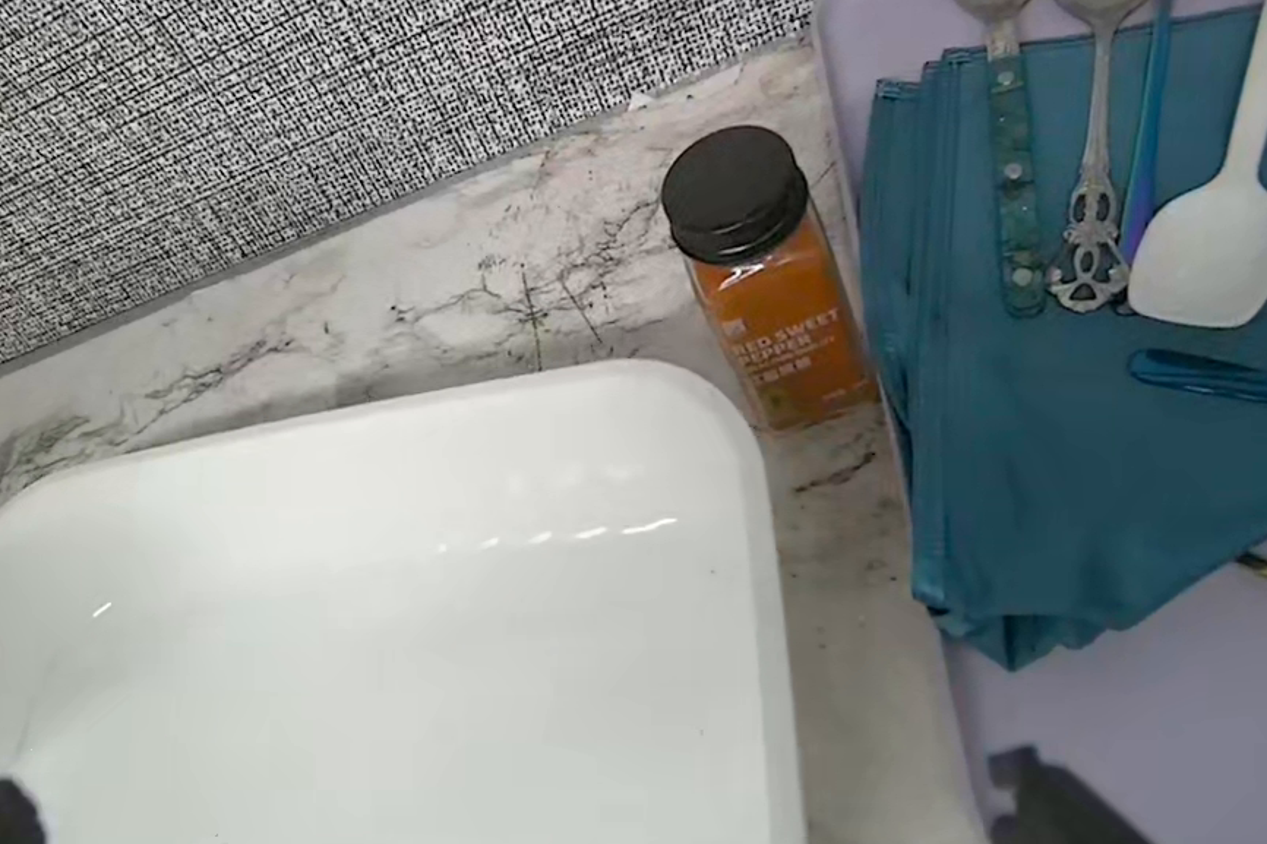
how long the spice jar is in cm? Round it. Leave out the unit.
11

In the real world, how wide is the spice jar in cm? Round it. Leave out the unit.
4

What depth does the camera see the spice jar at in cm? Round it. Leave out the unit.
30

